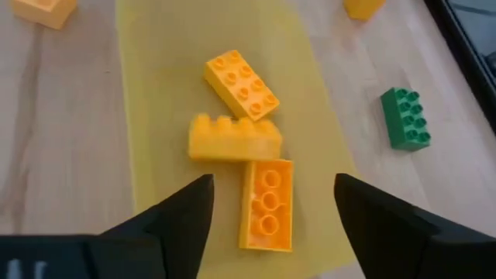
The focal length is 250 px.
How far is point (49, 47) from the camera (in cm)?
18.7
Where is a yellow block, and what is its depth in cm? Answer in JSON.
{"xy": [267, 188], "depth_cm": 17.3}
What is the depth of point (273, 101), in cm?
20.0
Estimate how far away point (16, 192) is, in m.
0.149
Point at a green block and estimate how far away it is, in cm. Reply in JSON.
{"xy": [408, 134], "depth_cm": 23.8}
